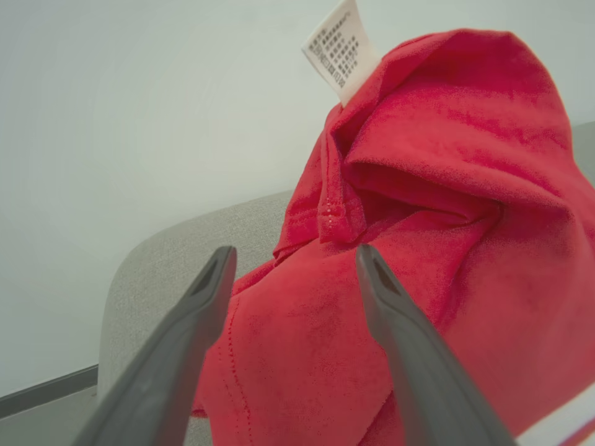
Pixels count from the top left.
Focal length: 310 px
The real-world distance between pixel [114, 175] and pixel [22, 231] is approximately 14.0 cm.
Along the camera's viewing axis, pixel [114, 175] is 37.7 cm out.
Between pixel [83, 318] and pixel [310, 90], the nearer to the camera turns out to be pixel [310, 90].
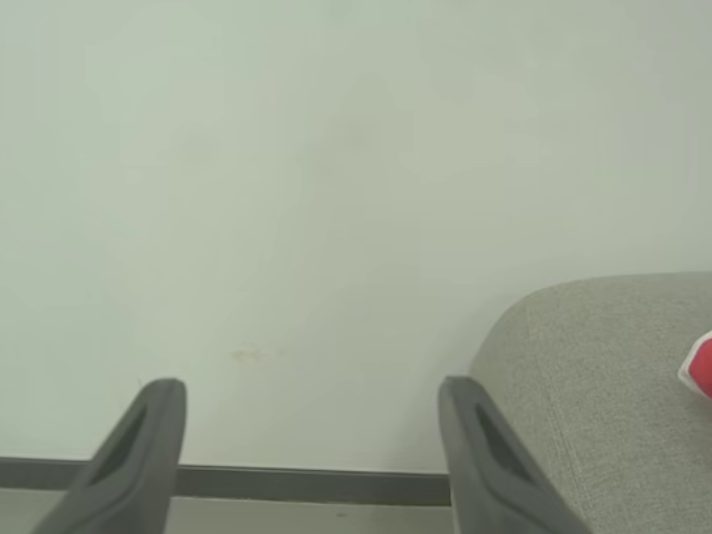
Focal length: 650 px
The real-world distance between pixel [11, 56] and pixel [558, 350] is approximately 54.0 cm.
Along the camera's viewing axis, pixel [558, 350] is 45.4 cm out.
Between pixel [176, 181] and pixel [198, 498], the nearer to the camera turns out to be pixel [176, 181].
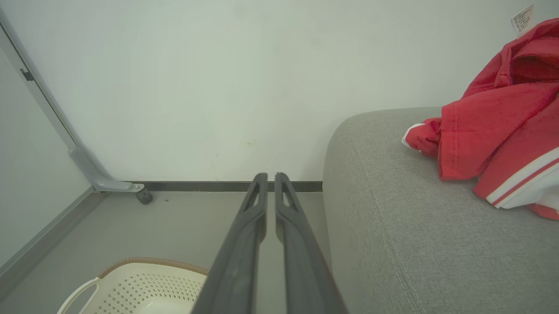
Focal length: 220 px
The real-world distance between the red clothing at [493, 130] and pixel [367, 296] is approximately 24.3 cm.
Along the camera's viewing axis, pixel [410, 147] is 35.4 cm out.
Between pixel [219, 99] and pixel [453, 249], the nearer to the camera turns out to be pixel [453, 249].
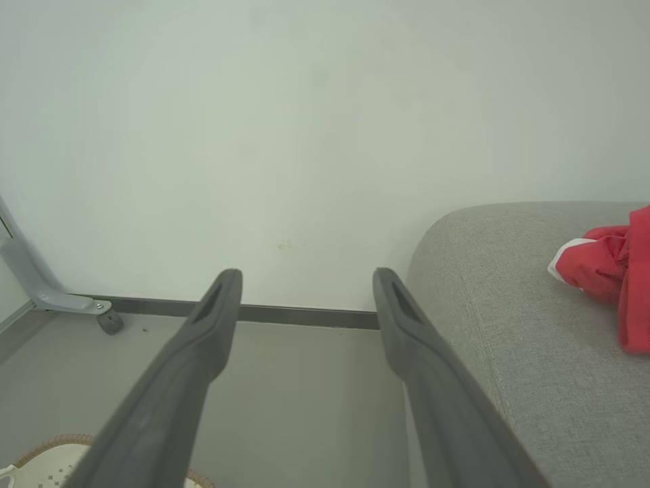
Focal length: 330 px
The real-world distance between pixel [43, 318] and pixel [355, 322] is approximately 81.4 cm.
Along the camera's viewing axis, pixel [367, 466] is 49.7 cm out.
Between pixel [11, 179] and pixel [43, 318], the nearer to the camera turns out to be pixel [11, 179].
